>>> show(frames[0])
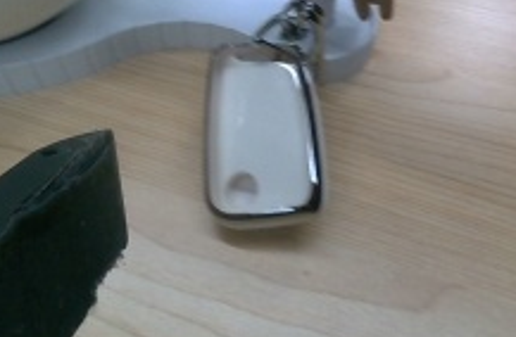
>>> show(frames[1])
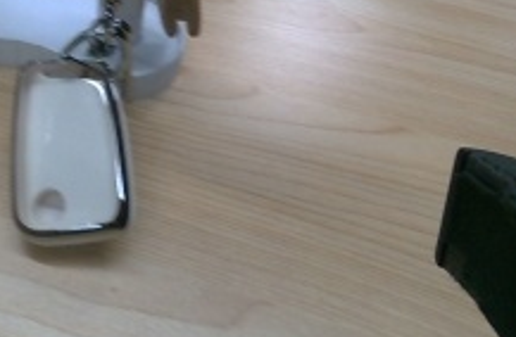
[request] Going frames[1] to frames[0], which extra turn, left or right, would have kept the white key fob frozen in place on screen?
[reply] Right.
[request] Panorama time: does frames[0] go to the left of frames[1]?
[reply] Yes.
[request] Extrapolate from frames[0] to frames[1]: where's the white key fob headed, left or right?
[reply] Left.
